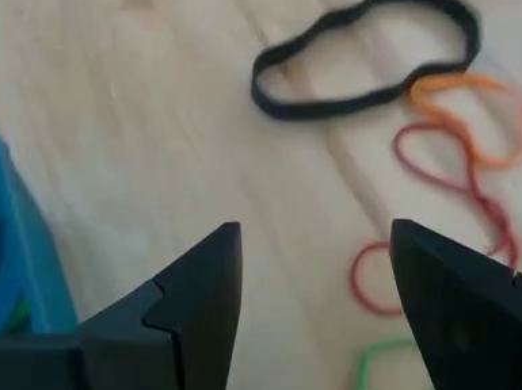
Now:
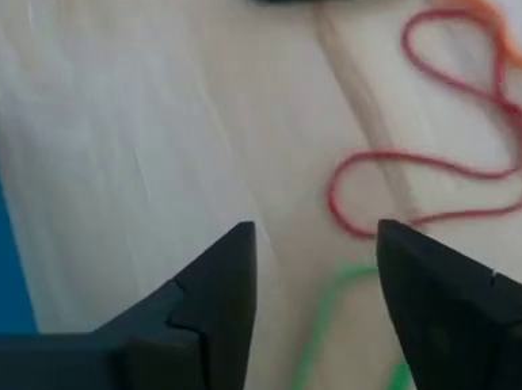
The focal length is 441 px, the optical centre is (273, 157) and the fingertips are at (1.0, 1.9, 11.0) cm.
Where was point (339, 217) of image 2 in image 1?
[363, 299]
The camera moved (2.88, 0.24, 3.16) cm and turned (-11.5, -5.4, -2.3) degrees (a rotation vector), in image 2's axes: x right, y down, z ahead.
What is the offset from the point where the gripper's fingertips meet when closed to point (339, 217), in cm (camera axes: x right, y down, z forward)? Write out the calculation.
Same point in image 1: (363, 299)
Lens distortion: small
Without the rotation = (363, 299) rotated by (11.5, 5.4, 2.3) degrees = (398, 212)
Parallax in x = 398 - 339 = 59 px
Pixels from centre = 398 - 273 = 125 px
Depth = (focal length * move right - pixels from centre * move ahead) / parallax = (441 * 2.88 - 125 * 3.16) / 59 = (1270.08 - 395) / 59 = 875.08 / 59 = 14.8 cm
Right of the camera = (x - centre x) * depth / focal length = (339 - 273) * 14.8 / 441 = 2.2 cm
Down from the camera = (y - centre y) * depth / focal length = (217 - 157) * 14.8 / 441 = 2.0 cm
Offset = (right, down, depth) - fingertips = (2.2, 2.0, 14.8) - (1.0, 1.9, 11.0) = (1.2, 0.1, 3.8) cm
Between the fingers? no
